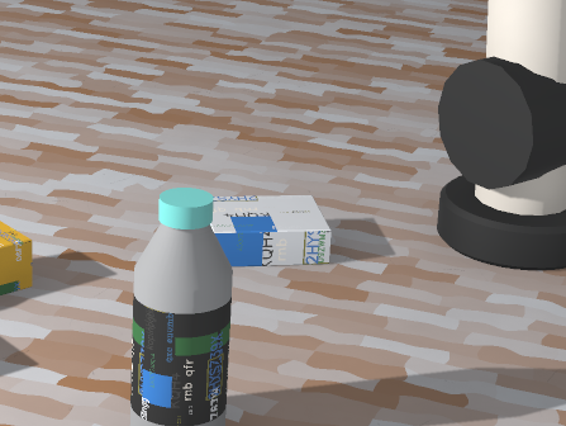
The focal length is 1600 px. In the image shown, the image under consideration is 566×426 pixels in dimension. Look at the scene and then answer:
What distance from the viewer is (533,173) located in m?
1.159

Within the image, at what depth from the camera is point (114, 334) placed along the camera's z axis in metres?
1.048

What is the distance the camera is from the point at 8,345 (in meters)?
1.026

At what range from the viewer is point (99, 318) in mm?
1068

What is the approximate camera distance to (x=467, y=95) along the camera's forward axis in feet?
3.844

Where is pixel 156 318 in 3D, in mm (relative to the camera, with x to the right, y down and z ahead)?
(-70, 58, 890)

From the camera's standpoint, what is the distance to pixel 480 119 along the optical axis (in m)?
1.167

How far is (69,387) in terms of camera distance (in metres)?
0.979

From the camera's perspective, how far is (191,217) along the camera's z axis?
87.8 cm

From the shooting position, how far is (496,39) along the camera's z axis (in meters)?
1.159

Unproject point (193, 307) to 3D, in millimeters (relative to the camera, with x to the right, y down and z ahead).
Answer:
(-49, 52, 885)
